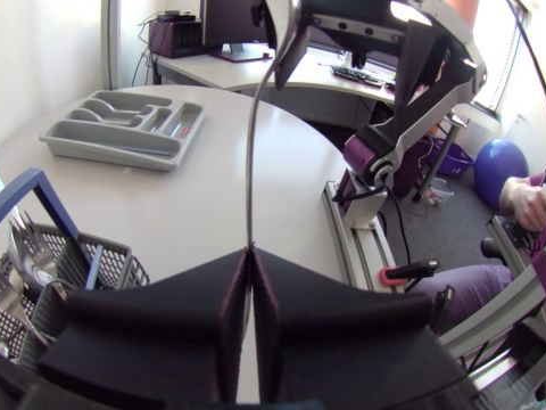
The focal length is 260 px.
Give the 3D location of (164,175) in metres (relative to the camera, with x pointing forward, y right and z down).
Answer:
(0.464, -0.209, -0.054)

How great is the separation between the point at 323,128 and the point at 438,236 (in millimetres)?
1396

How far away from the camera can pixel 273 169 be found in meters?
0.546

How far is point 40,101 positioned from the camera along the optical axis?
564mm

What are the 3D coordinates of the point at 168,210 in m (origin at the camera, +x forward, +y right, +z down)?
(0.405, -0.173, 0.010)

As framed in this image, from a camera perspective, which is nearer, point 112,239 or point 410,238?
point 112,239

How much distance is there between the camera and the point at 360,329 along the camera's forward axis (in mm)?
41

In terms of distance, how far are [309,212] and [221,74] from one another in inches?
32.14

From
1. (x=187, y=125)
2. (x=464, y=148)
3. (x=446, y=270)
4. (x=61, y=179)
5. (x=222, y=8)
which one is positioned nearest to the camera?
(x=61, y=179)

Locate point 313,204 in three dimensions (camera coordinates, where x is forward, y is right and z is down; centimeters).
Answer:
(48.9, 7.7, -0.1)

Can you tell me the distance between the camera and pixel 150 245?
1.148 ft

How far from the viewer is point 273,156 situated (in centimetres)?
58.0

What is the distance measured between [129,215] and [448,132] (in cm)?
189.9

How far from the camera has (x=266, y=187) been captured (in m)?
0.498

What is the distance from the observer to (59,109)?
0.582 metres

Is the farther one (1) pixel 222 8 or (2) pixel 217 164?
(1) pixel 222 8

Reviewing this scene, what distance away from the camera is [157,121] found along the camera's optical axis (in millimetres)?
571

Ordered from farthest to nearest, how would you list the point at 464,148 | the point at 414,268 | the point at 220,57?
the point at 464,148, the point at 220,57, the point at 414,268

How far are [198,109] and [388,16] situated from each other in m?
0.595

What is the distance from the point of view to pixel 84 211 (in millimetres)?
358

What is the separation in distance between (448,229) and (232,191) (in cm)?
188.6

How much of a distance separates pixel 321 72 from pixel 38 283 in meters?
1.538

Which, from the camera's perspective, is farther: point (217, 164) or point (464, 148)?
point (464, 148)
